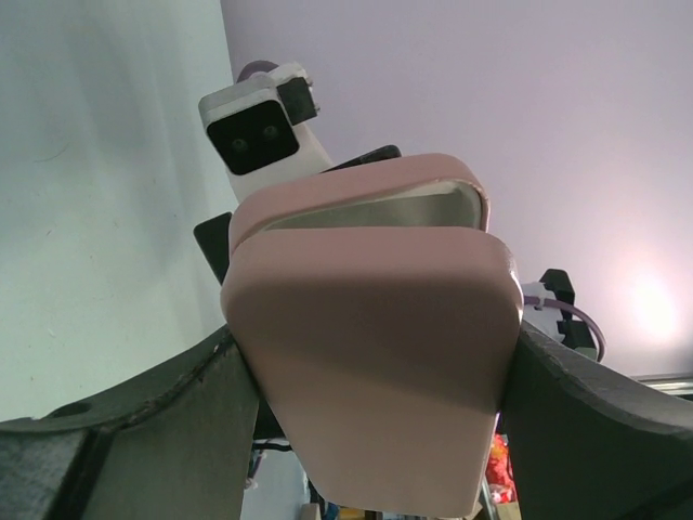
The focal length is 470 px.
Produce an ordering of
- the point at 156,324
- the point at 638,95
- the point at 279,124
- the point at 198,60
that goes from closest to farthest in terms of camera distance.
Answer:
the point at 279,124
the point at 156,324
the point at 198,60
the point at 638,95

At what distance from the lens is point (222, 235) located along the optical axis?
0.804ft

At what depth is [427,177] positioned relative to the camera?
0.120 meters

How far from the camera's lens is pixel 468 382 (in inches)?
4.73

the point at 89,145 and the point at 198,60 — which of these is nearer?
the point at 89,145

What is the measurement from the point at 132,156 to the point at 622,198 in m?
0.755

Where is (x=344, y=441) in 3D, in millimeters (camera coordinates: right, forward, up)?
(0, 145, -56)

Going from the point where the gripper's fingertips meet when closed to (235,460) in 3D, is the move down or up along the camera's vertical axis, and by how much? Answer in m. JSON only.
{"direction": "down", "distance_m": 0.029}

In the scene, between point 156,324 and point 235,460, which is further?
point 156,324

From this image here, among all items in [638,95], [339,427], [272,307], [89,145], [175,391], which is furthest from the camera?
[638,95]

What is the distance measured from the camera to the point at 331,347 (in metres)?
0.117

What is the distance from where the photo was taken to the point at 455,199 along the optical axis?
0.391 feet

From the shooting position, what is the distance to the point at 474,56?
0.694 m

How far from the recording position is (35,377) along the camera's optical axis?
263mm

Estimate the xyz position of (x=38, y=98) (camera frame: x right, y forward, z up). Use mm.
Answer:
(-175, 279, 92)

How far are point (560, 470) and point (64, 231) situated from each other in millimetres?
302

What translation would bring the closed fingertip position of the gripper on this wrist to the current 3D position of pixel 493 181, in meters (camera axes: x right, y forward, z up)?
(0.238, 0.620, 0.151)

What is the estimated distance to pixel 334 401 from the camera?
131 mm

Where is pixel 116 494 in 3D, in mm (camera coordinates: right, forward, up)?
(-31, 65, -32)

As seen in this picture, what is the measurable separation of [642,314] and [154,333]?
0.871m

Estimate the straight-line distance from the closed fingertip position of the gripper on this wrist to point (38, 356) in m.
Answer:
0.216

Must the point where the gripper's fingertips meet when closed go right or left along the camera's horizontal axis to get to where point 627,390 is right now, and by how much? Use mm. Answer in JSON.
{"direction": "right", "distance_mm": 38}

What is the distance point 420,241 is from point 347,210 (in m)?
0.024

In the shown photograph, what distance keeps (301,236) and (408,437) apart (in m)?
0.072

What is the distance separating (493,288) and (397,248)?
0.91 inches

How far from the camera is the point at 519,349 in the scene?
0.111 meters

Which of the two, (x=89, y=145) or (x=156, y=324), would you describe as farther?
(x=156, y=324)
